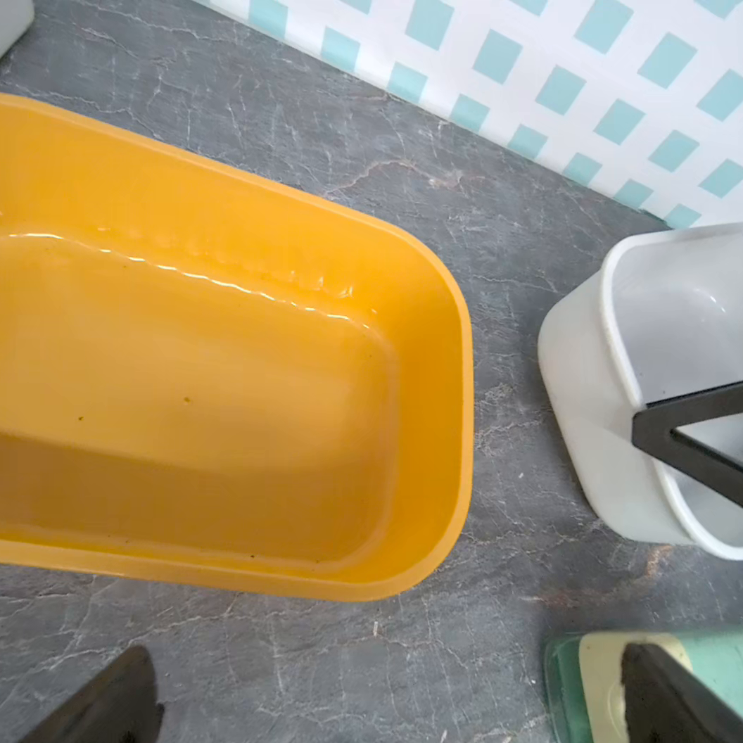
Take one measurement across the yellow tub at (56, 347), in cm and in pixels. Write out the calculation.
Real size ~ 16.5 cm
Edge pixels: (65, 568), (116, 129)
Size in pixels = sqrt((116 - 65)**2 + (568 - 129)**2) = 442 px
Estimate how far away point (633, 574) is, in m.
0.28
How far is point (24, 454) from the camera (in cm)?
19.8
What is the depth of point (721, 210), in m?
0.46
